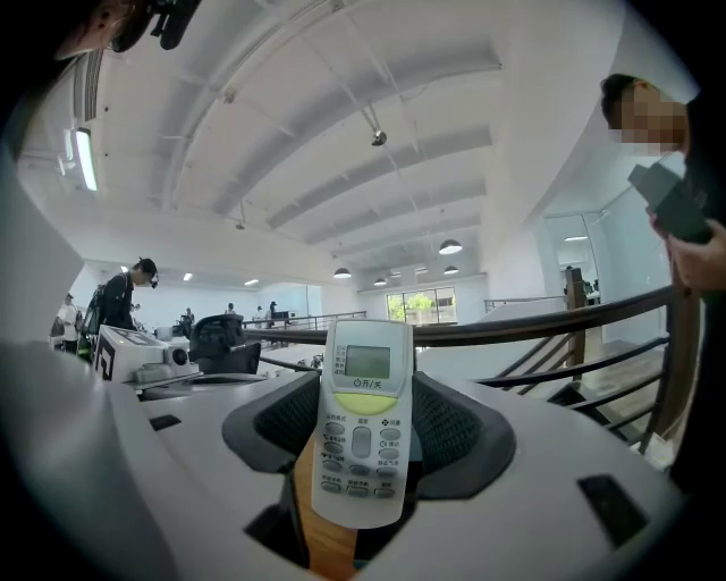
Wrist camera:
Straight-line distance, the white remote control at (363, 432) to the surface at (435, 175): 400 centimeters.
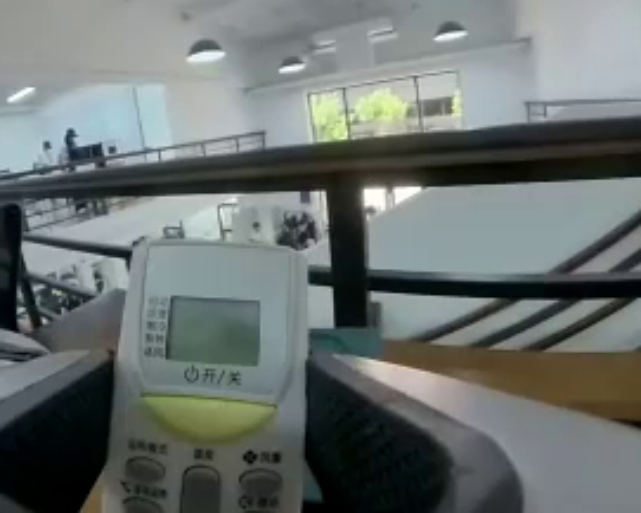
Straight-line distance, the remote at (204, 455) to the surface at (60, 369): 5 centimeters.
